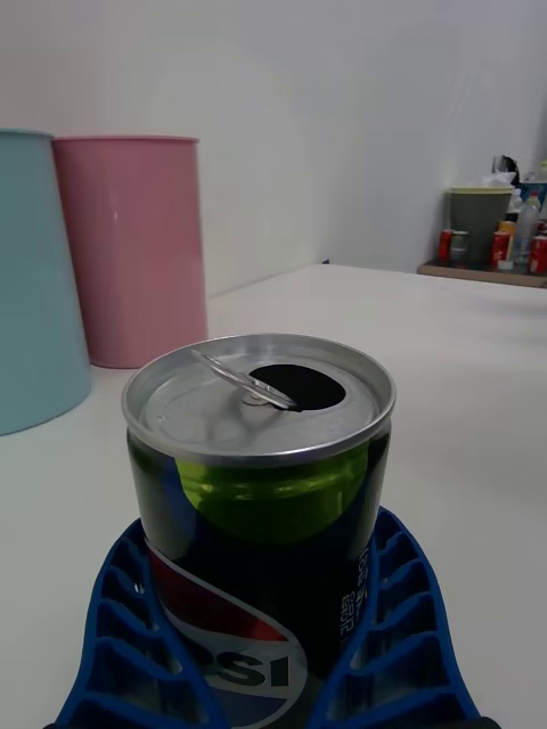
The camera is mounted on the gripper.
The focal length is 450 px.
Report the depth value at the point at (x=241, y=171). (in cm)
about 71.7 cm
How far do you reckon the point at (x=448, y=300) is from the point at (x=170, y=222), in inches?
about 17.9 in
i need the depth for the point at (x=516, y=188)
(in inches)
about 85.7 in
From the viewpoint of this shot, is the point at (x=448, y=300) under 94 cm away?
yes
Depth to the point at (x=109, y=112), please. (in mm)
about 520 mm
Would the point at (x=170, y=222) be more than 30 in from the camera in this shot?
no
